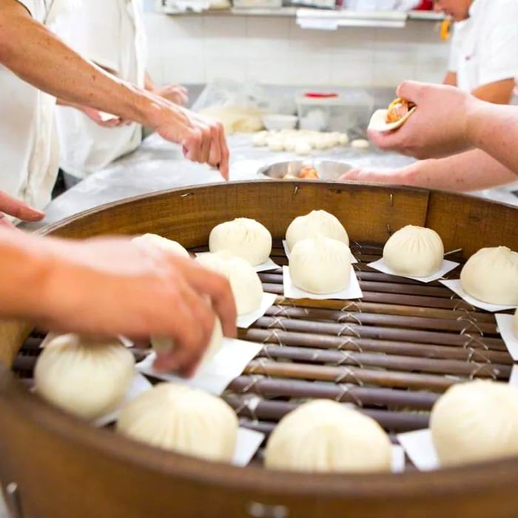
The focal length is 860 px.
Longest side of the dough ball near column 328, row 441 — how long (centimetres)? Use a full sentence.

Based on the photo, the length of the dough ball near column 328, row 441 is estimated at 7 centimeters.

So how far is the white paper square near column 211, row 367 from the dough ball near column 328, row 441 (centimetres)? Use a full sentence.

Measured point to point, the white paper square near column 211, row 367 and the dough ball near column 328, row 441 are 13 centimeters apart.

